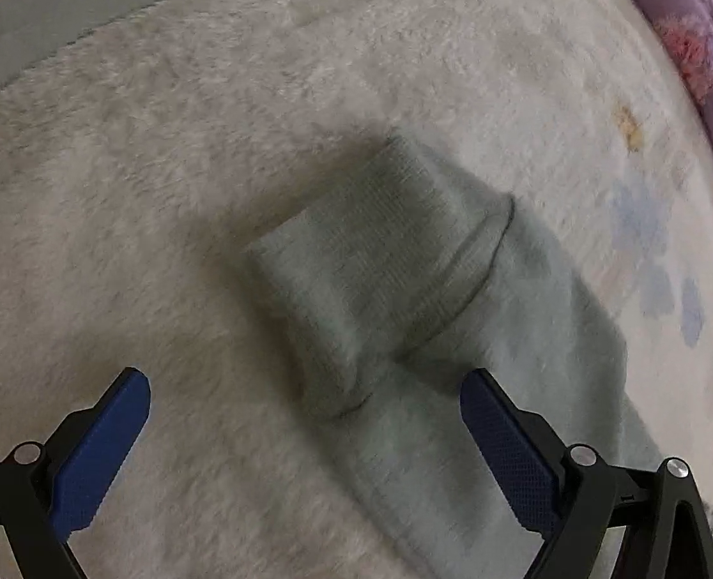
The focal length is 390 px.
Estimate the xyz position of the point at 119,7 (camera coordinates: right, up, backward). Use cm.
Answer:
(-11.3, 14.1, -12.9)

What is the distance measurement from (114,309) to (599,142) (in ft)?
0.992

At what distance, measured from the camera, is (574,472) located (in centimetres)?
7.3

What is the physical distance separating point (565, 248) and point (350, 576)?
0.200 meters

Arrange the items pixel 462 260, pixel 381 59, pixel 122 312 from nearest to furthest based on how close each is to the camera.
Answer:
pixel 122 312, pixel 462 260, pixel 381 59

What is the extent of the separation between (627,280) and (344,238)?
213 mm

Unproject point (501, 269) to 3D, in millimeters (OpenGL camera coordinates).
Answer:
(59, 7, -150)

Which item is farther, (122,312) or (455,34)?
(455,34)

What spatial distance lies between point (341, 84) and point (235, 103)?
49 mm

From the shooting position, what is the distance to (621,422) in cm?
18.8

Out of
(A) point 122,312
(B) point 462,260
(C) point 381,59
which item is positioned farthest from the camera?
(C) point 381,59

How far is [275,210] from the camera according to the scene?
14.2 centimetres

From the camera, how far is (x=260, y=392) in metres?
0.136

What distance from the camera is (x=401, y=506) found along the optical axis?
15.0cm

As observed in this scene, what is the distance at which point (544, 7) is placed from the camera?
22.9 centimetres

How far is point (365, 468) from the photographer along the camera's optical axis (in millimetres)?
145

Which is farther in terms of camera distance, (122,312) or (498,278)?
(498,278)

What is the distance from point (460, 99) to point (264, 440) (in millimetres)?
182

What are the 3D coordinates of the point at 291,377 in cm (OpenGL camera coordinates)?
(-2.3, -3.2, -14.0)

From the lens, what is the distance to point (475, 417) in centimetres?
11.9

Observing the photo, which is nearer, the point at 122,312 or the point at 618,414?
the point at 122,312

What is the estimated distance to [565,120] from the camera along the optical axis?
212 millimetres

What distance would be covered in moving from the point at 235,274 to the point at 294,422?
0.059m
